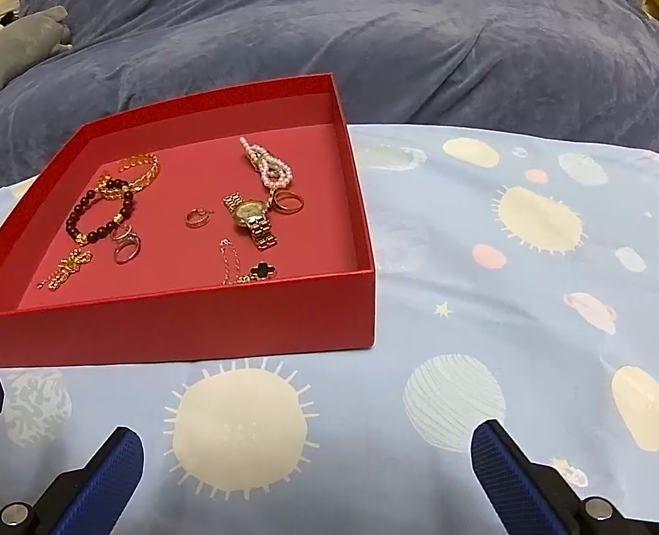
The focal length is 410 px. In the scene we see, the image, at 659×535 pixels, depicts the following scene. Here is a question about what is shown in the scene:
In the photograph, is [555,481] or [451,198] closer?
[555,481]

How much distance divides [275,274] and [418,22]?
699 mm

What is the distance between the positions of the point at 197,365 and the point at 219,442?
4.3 cm

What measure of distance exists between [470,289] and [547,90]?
68.4cm

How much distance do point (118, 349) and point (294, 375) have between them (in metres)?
0.088

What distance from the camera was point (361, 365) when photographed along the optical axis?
0.182 m

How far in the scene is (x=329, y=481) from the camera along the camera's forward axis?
0.144m

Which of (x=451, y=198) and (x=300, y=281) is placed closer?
(x=300, y=281)

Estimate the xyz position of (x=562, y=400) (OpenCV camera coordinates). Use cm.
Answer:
(10.8, 5.8, 15.8)

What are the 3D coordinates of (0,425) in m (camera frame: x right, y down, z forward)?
(-0.183, 0.084, 0.159)

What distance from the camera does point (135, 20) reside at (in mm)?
924

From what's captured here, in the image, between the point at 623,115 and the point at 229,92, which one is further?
the point at 623,115

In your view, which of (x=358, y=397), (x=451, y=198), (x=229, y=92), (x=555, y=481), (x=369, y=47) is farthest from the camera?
(x=369, y=47)

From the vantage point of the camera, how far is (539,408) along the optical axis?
15.8cm

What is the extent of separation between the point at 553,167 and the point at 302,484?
0.304 metres

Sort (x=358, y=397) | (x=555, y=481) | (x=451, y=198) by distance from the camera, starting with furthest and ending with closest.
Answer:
(x=451, y=198) → (x=358, y=397) → (x=555, y=481)

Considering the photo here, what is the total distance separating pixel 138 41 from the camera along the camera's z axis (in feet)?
2.680

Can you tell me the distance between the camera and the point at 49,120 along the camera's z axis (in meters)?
0.709

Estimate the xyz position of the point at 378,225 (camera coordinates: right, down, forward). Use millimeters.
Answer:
(30, -26, 247)

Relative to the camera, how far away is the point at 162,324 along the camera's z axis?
163mm

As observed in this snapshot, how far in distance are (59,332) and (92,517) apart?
12.6 centimetres

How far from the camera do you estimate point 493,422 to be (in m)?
0.103

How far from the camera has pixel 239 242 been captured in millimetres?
246
